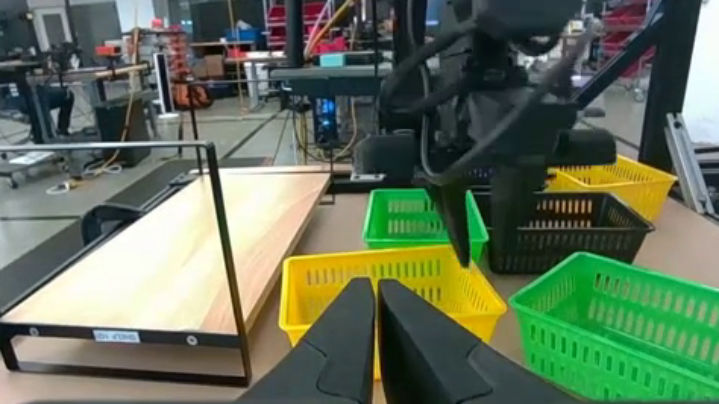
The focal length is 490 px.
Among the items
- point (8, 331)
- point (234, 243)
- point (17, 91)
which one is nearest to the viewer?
point (8, 331)

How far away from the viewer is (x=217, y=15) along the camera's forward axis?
3640 mm

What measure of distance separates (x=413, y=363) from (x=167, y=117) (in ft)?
12.08

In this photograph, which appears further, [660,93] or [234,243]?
[660,93]

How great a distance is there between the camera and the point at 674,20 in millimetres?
753

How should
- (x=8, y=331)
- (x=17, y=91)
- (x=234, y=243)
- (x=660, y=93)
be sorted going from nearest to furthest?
(x=8, y=331), (x=234, y=243), (x=660, y=93), (x=17, y=91)

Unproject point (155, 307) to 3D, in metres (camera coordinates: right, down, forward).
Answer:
(-0.173, 0.090, 0.405)

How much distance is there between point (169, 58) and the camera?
11.422ft

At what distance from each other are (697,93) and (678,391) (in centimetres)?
305.9

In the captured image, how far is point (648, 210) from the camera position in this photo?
2.192ft

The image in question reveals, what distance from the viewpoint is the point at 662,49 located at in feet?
2.52

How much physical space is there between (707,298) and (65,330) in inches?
20.15

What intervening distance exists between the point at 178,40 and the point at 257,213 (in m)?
3.31

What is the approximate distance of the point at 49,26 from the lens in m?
3.54

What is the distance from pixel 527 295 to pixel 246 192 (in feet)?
1.38

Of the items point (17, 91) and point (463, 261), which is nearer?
point (463, 261)

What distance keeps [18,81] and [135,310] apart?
347.0 cm

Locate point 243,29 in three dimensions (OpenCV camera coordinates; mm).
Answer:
(-872, -1285, 3649)

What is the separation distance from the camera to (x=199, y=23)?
3.64 metres

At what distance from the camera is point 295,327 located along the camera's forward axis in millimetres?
383

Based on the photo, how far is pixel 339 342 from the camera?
0.240 feet

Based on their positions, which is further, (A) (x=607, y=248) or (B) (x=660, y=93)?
(B) (x=660, y=93)

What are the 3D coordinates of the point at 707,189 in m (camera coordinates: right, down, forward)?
(0.524, -0.019, 0.767)
